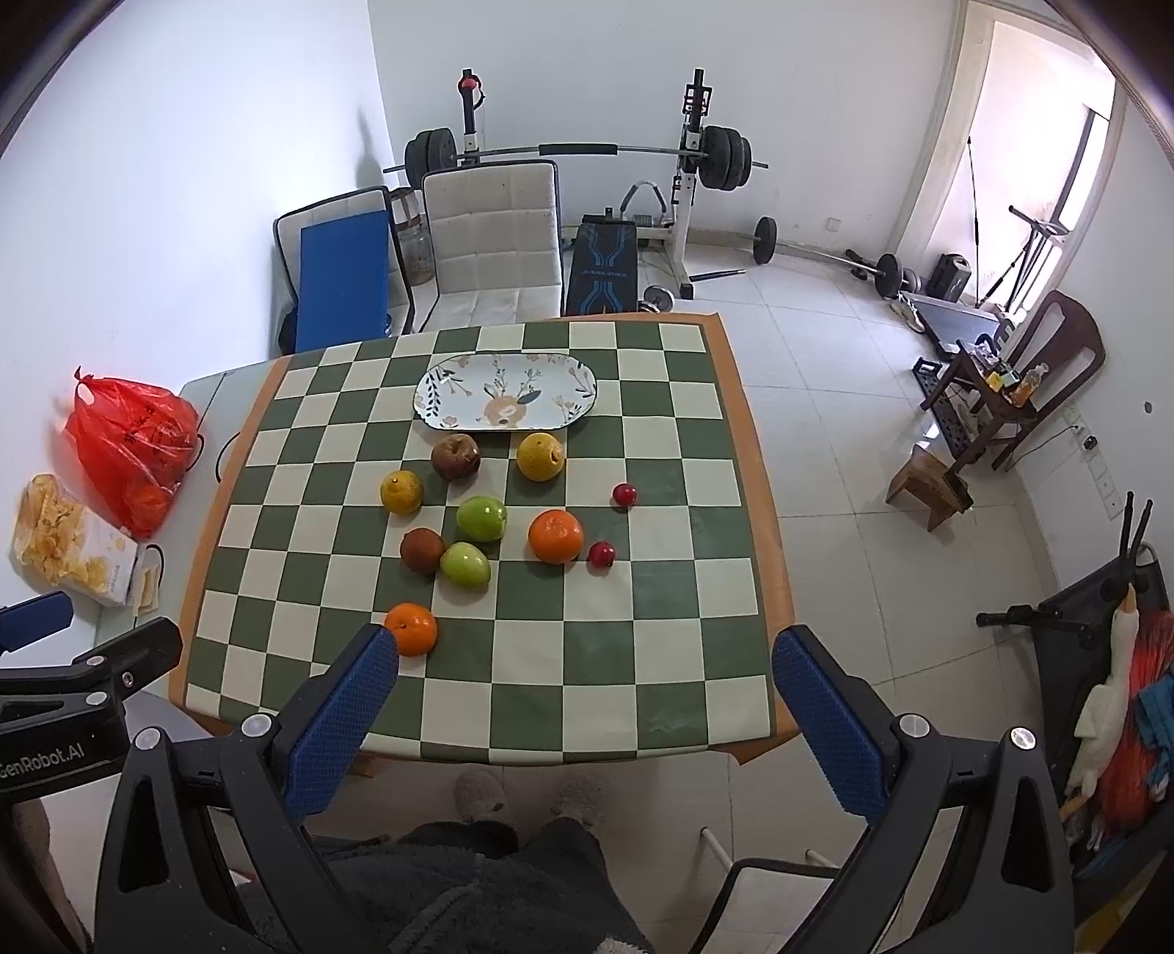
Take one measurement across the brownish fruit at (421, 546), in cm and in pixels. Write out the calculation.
Real span: about 5.3 cm
Edge pixels: (413, 570), (429, 528)
Span in pixels = sqrt((429 - 413)^2 + (570 - 528)^2) = 45 px
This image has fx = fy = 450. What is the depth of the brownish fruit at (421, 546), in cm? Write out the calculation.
Distance = focal length * real span / span in pixels = 450 * 5.3 / 45 = 53.0 cm
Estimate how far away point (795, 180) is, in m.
1.890
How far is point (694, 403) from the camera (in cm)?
68.1
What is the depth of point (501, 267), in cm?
127.4
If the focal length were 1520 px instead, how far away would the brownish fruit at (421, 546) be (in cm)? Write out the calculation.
Distance = focal length * real span / span in pixels = 1520 * 5.3 / 45 = 179.0 cm
